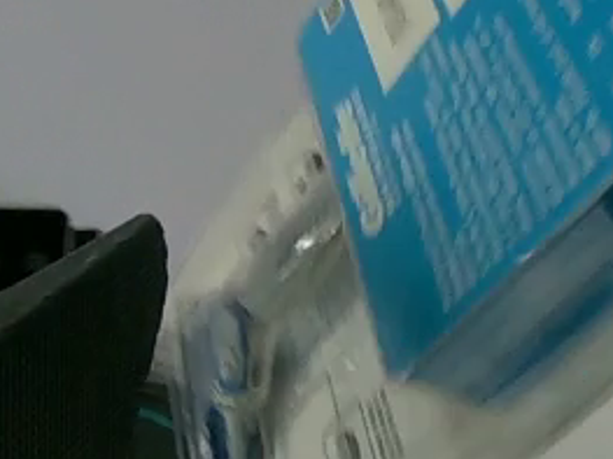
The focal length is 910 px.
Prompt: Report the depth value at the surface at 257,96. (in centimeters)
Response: 80.3

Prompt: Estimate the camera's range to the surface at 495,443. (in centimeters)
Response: 14.9

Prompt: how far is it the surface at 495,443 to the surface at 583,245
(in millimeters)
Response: 47

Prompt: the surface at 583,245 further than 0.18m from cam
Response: no

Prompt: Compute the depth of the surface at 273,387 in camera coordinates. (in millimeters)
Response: 209

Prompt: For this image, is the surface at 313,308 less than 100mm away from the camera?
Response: no

